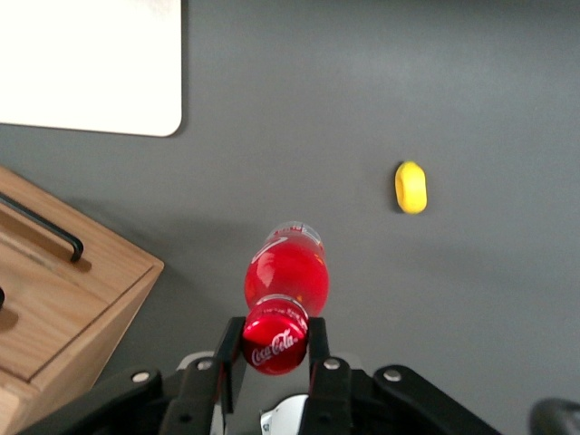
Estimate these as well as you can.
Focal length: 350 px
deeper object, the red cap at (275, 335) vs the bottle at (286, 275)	bottle
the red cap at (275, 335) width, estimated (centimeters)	2.4
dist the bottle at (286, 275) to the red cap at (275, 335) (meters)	0.051
